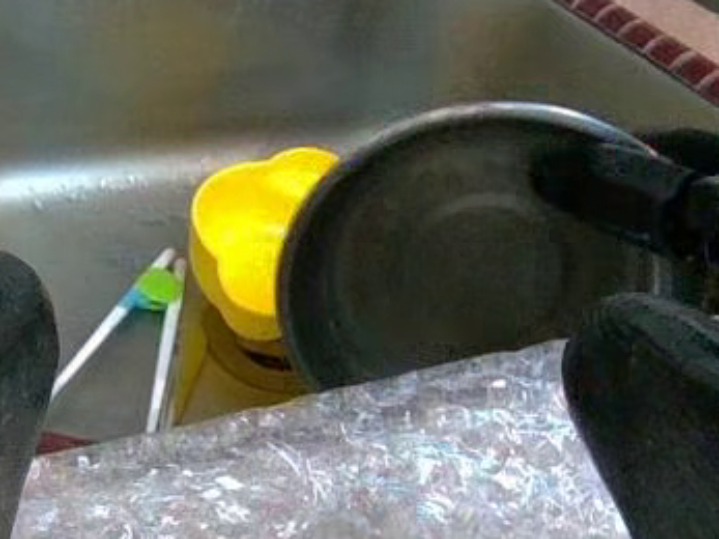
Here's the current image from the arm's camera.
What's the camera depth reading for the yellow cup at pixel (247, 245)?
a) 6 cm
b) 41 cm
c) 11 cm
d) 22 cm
b
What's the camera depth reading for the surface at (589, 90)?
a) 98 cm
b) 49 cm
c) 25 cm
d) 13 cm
b
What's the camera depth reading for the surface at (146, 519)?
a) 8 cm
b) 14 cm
b
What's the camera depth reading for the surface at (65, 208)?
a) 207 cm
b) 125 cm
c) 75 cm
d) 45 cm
d
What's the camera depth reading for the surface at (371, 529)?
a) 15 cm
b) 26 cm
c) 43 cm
a
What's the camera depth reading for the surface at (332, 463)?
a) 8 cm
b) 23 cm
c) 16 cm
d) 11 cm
c
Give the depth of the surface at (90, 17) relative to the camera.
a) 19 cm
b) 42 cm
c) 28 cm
b
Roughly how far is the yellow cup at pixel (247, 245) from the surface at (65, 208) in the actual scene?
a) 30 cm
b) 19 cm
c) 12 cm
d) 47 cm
c
